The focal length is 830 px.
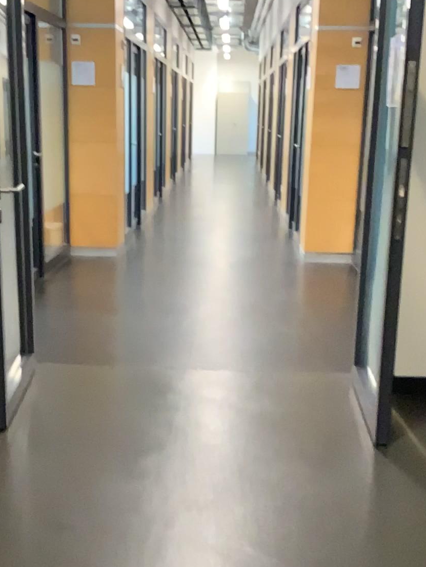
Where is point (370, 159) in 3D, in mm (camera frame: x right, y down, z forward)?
(781, -614, 4134)

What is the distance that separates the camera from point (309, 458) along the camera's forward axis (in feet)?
11.1

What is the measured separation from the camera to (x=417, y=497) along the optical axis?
10.1ft

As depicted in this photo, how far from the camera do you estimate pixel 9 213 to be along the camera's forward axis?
4.11m

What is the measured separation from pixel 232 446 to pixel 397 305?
1.01 m

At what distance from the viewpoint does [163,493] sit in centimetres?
304

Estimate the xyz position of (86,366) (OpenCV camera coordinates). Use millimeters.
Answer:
(-684, 450, 4426)

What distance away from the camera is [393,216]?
3.91m

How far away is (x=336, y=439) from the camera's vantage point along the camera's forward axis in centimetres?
359

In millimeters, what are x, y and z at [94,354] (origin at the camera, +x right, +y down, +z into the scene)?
(-668, 403, 4608)

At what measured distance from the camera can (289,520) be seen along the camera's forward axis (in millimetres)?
2865

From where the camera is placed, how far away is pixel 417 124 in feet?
13.0

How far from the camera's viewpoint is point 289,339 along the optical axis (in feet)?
16.3
